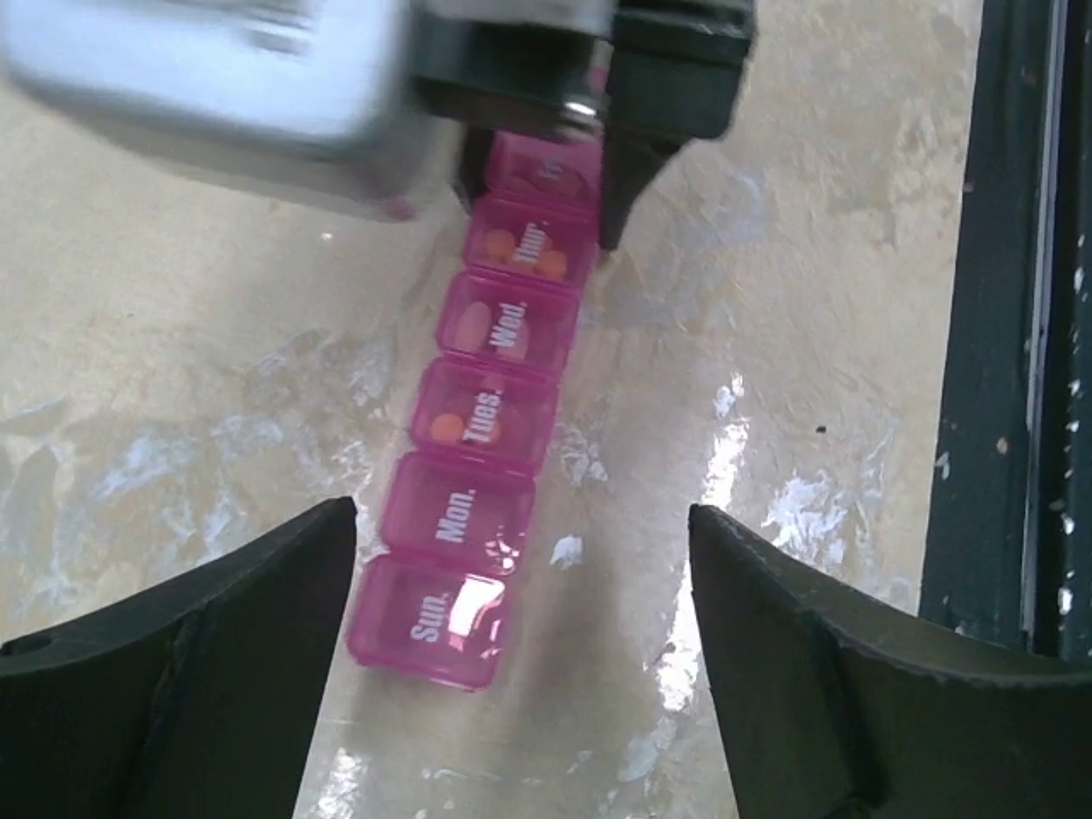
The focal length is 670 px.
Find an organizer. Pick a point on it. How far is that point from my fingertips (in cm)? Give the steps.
Where the fingertips would meet: at (520, 525), depth ≈ 14.8 cm
Organizer: at (434, 598), depth ≈ 17.4 cm
Forward = object depth - fingertip depth = 17.4 - 14.8 = 2.6 cm
Right of the fingertips ≈ -2.4 cm
Down from the fingertips ≈ 2.4 cm
Total distance = sqrt(forward^2 + right^2 + down^2) = sqrt(2.6^2 + (-2.4)^2 + 2.4^2) = 4.3 cm
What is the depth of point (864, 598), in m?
0.095
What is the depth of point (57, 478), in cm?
19.7
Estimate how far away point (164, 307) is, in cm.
21.4
